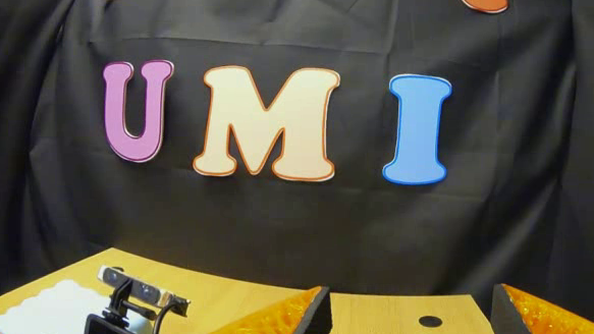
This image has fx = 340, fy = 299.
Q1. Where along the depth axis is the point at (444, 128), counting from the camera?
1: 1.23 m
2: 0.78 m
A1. 2

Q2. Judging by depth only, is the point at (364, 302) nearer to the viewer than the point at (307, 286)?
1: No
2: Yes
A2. 2

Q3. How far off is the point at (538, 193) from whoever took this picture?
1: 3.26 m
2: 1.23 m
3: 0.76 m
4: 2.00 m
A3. 3

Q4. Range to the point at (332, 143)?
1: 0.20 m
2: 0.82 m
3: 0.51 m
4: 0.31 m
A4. 2

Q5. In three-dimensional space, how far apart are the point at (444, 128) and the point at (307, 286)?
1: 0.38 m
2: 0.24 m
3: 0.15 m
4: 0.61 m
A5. 4

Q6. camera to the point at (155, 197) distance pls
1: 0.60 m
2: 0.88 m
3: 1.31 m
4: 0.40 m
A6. 2

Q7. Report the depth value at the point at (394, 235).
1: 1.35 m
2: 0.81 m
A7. 2

